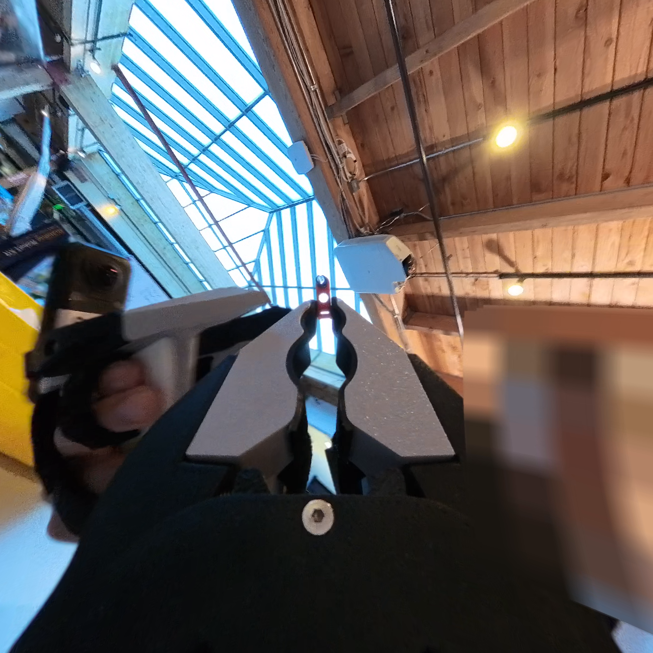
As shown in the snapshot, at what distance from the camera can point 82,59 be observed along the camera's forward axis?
4411mm

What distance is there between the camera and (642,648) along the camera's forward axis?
0.238m

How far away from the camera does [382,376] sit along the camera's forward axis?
0.283 feet

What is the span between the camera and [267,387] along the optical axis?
0.083 m

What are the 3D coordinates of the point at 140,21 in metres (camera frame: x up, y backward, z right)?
(4.712, -4.239, -2.871)

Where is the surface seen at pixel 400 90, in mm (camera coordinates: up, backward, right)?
(1909, -2217, 596)

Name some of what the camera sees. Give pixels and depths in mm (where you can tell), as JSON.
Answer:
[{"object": "wooden ceiling", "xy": [530, 70], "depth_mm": 1720}, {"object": "yellow bin", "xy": [14, 353], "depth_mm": 265}, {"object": "skylight", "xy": [198, 106]}, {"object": "white box", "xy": [371, 263], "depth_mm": 2448}]

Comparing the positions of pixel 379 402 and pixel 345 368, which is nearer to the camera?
pixel 379 402

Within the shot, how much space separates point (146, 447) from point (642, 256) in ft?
10.013

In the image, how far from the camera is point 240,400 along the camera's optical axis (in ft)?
0.257

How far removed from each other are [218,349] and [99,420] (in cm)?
6.5

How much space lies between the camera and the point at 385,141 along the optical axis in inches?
100.29

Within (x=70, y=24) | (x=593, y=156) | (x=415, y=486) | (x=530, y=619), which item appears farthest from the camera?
(x=70, y=24)

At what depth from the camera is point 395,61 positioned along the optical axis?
212.1 centimetres

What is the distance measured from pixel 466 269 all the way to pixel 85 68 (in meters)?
6.963

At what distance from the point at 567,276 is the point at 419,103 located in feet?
6.124

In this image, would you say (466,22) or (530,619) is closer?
(530,619)

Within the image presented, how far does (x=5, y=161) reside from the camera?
16.344 feet
